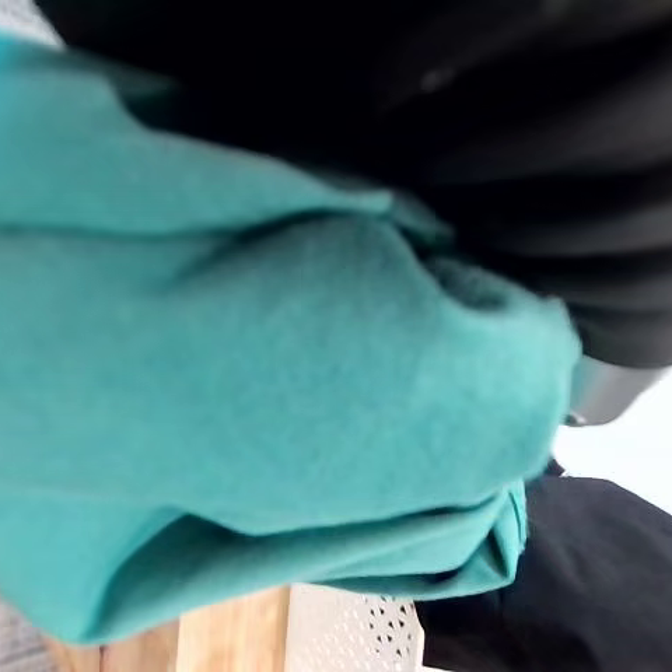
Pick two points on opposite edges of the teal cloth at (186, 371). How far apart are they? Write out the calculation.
Real span ~ 7.7 cm
Opposite edges: (112, 637), (248, 153)
Span in pixels = sqrt((248 - 112)**2 + (637 - 153)**2) = 503 px
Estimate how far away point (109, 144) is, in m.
0.053
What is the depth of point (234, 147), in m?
0.062
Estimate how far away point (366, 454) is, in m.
0.062
